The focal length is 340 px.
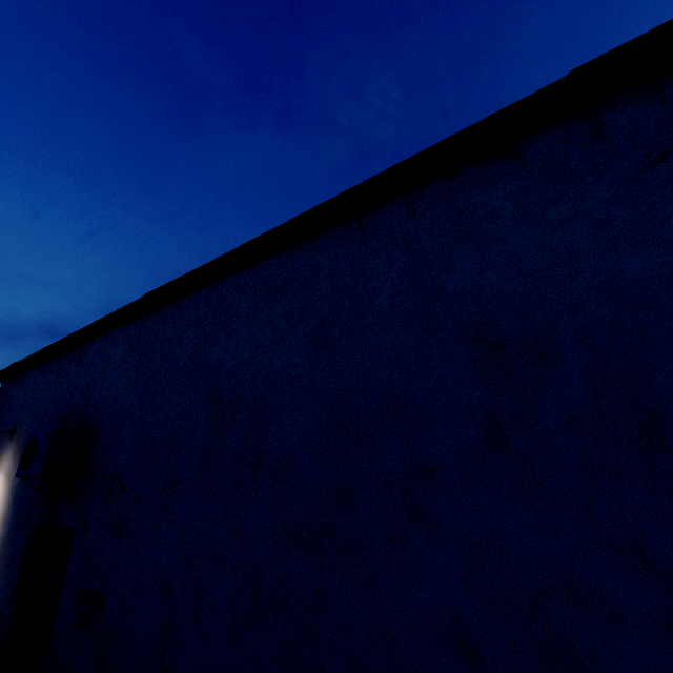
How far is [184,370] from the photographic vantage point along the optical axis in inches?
147

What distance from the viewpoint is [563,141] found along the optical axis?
7.29 ft

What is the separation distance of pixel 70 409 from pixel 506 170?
20.3 ft

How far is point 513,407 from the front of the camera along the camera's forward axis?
1.90 m

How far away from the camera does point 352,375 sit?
2541 mm

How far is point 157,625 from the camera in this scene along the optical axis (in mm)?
2824

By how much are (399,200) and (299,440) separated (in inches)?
83.7

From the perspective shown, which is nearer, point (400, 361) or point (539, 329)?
point (539, 329)

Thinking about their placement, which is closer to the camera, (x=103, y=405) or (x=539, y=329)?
(x=539, y=329)

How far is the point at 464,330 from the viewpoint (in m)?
2.19

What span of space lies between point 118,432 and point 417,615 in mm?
3839

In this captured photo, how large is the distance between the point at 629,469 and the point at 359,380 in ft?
5.07

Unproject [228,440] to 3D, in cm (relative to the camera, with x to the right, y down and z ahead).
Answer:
(-97, 94, 304)

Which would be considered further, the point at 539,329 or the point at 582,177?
the point at 582,177

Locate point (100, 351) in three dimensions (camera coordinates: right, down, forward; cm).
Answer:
(-355, 23, 506)

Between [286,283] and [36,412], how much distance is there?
18.0 ft

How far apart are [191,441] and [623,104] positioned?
422 centimetres

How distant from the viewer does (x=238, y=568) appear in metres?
2.57

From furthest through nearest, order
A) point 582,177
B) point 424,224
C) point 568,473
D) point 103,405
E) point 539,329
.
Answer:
1. point 103,405
2. point 424,224
3. point 582,177
4. point 539,329
5. point 568,473

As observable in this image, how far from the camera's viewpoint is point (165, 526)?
3.14 meters

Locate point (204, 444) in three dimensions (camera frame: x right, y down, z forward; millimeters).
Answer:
(-1253, 1023, 3195)

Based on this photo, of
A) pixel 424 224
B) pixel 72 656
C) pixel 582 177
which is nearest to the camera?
pixel 582 177

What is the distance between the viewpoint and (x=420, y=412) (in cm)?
218
